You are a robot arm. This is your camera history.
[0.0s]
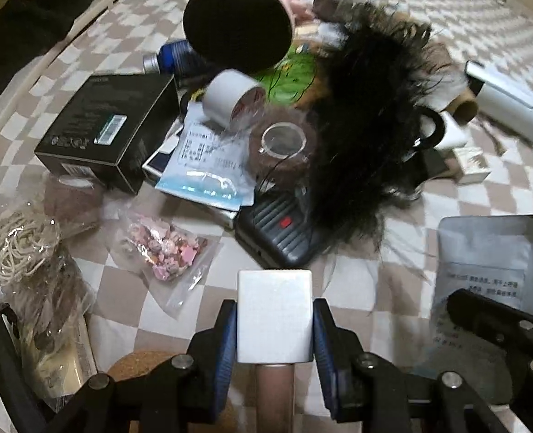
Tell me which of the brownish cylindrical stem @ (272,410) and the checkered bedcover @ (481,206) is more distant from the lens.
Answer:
The checkered bedcover is further.
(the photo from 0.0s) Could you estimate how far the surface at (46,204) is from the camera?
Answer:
The depth is 180 mm.
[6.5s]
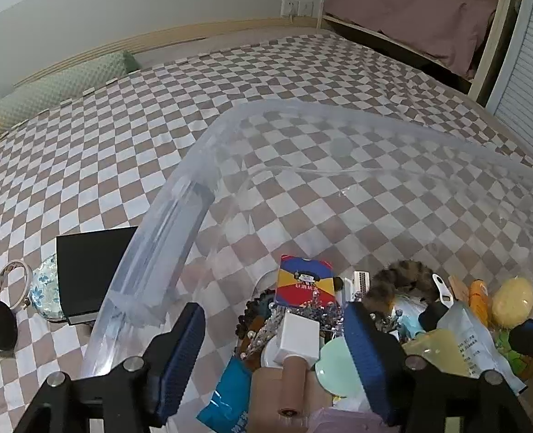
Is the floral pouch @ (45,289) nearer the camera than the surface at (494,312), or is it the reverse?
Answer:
The surface at (494,312) sits closer.
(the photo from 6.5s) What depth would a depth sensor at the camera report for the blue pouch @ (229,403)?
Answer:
About 171 mm.
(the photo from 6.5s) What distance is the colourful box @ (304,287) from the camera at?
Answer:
268 mm or so.
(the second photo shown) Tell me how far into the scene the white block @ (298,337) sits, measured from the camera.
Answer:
200 mm from the camera.
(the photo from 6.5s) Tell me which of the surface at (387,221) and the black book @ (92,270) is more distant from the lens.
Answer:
The surface at (387,221) is the more distant one.
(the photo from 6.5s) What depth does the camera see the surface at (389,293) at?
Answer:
Around 257 mm.
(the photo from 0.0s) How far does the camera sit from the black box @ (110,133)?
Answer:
194 mm, roughly.
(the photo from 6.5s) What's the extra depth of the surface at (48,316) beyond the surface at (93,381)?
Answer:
195 mm behind.
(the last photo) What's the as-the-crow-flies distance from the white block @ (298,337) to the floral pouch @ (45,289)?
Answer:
The distance is about 316 mm.
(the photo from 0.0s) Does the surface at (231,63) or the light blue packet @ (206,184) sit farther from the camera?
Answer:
The farther one is the surface at (231,63).
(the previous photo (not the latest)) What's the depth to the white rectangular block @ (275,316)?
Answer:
Close to 106 mm.
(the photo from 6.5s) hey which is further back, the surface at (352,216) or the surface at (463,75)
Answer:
Probably the surface at (463,75).
